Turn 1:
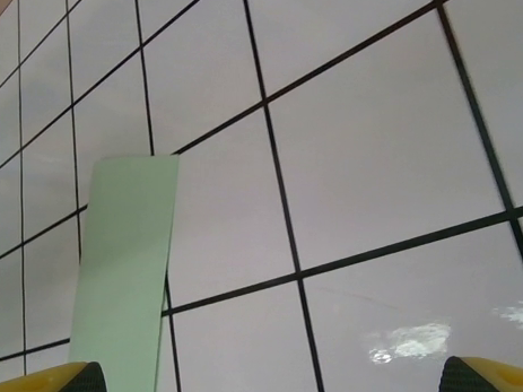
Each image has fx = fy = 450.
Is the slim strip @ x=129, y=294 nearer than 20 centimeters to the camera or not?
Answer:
no
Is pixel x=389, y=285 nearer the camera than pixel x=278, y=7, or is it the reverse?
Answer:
pixel x=389, y=285
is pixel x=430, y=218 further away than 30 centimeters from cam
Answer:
no
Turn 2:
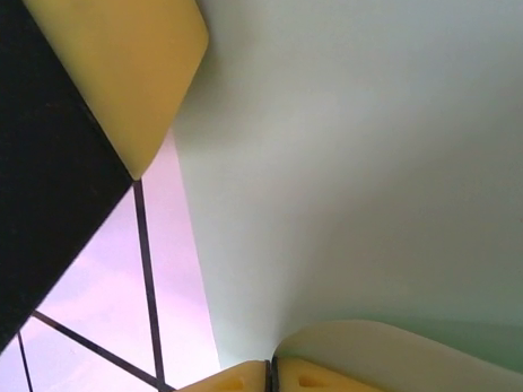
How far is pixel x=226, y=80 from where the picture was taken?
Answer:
about 8.8 centimeters
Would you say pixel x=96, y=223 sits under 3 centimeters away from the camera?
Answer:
no
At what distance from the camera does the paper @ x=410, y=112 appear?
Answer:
about 6.7 centimeters
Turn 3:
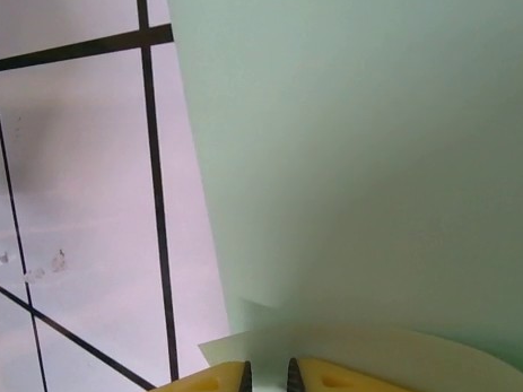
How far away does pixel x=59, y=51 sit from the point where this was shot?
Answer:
about 13.3 centimeters
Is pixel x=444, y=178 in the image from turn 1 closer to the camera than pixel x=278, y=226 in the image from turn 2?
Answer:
no
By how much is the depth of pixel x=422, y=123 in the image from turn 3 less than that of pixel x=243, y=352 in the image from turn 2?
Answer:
3.5 centimeters
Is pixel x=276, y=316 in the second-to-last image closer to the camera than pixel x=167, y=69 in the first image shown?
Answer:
yes
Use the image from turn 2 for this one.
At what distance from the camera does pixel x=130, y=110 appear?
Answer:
about 6.2 centimeters
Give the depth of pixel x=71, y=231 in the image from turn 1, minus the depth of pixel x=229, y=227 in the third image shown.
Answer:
27.0 centimeters
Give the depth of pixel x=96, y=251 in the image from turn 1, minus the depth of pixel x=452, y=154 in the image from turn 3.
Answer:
27.5 centimeters
